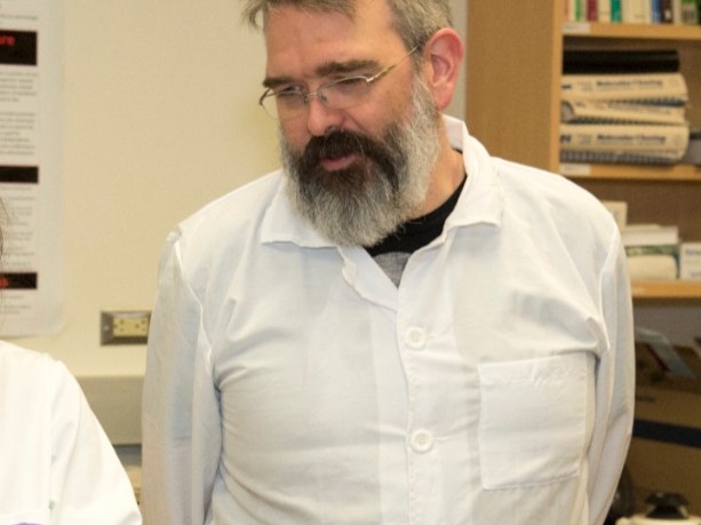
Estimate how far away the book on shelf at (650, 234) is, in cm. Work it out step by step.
Edge pixels: (621, 235), (679, 234)
Physical span: about 12.1 cm
Span in the image = sqrt((679 - 621)^2 + (235 - 234)^2) = 58 px
Focal length: about 1350 px
Depth = focal length * physical span / span in the image = 1350 * 12.1 / 58 = 281.6 cm
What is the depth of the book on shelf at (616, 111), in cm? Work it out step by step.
Edge pixels: (560, 111), (684, 114)
Physical span: about 25.9 cm
Span in the image = sqrt((684 - 560)^2 + (114 - 111)^2) = 124 px
Depth = focal length * physical span / span in the image = 1350 * 25.9 / 124 = 282.0 cm
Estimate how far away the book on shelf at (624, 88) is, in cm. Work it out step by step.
Edge pixels: (560, 88), (688, 88)
Physical span: about 26.8 cm
Span in the image = 688 - 560 = 128 px
Depth = focal length * physical span / span in the image = 1350 * 26.8 / 128 = 282.7 cm
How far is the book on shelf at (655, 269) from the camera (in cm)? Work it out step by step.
Edge pixels: (626, 267), (678, 267)
Physical span: about 10.8 cm
Span in the image = 678 - 626 = 52 px
Depth = focal length * physical span / span in the image = 1350 * 10.8 / 52 = 280.4 cm
